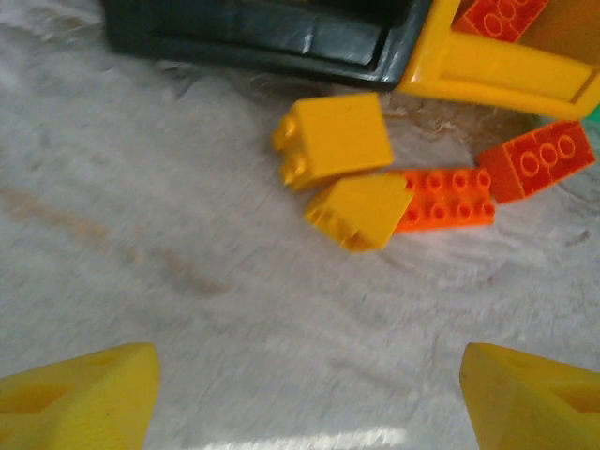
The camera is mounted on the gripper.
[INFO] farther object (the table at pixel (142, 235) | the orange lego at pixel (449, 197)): the orange lego
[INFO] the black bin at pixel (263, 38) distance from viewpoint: 14.3 centimetres
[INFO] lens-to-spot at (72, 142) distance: 14.9 centimetres
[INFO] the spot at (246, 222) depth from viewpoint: 16.7 centimetres
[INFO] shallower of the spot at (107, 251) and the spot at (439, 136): the spot at (107, 251)
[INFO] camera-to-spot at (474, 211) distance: 19.5 centimetres
